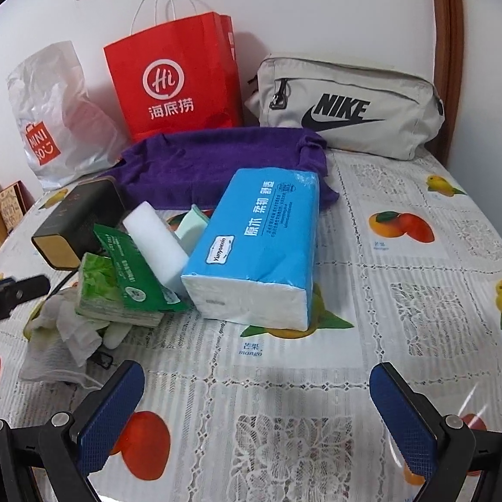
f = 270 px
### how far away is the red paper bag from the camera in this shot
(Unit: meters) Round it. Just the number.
0.35

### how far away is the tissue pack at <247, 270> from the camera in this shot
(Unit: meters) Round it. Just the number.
0.17

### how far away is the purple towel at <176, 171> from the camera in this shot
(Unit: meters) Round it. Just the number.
0.40

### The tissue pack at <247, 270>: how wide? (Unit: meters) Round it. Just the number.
0.09

